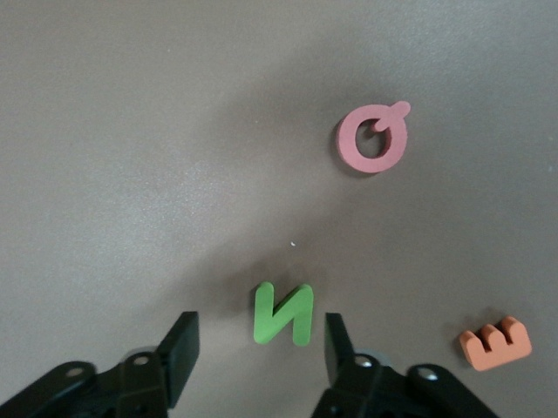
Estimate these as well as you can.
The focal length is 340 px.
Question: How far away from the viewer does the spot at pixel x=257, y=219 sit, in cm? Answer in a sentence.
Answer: In this image, the depth of the spot at pixel x=257, y=219 is roughly 17.4 cm.

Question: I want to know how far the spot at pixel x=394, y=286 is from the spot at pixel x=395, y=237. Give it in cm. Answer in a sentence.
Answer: The actual distance between the spot at pixel x=394, y=286 and the spot at pixel x=395, y=237 is close to 2.7 cm.

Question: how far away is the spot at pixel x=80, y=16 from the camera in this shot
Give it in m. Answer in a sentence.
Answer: The z-distance from the camera to the spot at pixel x=80, y=16 is 0.158 m.

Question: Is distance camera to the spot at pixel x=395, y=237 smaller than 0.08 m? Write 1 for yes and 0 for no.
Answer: 0

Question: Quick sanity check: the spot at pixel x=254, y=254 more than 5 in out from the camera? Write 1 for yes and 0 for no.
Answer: 1

